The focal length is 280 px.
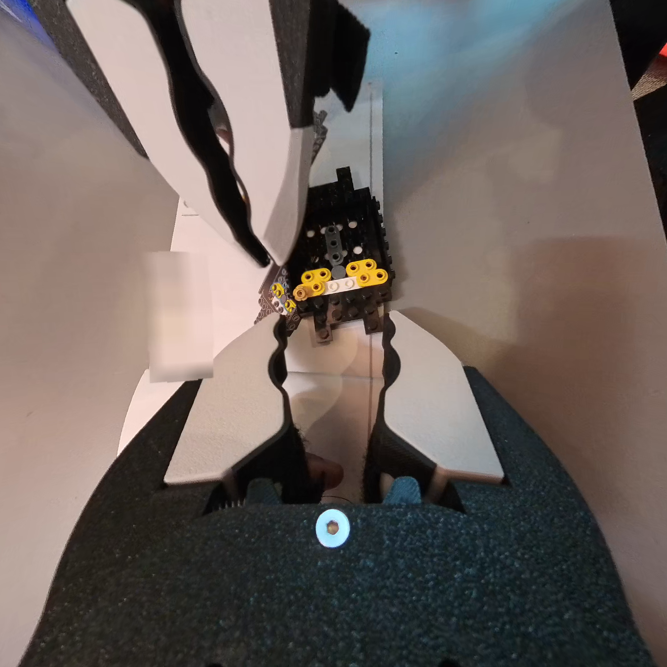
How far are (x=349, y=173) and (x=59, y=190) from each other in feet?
0.672

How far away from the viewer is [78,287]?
0.575 feet

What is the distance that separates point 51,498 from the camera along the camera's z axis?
0.480ft

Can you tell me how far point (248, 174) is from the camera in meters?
0.098

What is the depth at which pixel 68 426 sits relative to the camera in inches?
6.09

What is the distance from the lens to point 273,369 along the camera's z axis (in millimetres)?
94

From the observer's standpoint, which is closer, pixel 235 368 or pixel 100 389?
pixel 235 368

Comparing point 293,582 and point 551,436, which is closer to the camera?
point 293,582

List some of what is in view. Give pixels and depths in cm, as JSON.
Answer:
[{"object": "white plate", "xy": [341, 285], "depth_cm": 14.0}, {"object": "model", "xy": [279, 299], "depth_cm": 15.1}, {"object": "black brick build", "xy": [346, 245], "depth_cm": 15.0}, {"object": "open instruction sheet", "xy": [324, 361], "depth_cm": 14.5}, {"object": "white table", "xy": [505, 324], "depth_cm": 13.9}]

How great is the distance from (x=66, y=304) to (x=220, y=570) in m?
0.203

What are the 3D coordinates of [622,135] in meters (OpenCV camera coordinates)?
(0.159, -0.109, 0.154)

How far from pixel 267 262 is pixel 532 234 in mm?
138

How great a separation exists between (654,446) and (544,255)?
9.6cm

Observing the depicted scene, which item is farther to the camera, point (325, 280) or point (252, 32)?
point (325, 280)

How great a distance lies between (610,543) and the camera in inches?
4.48

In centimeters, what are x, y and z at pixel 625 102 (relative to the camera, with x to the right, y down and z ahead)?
(16.5, -13.1, 15.8)

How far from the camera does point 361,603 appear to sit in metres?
0.041

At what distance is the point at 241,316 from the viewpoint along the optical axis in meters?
0.157
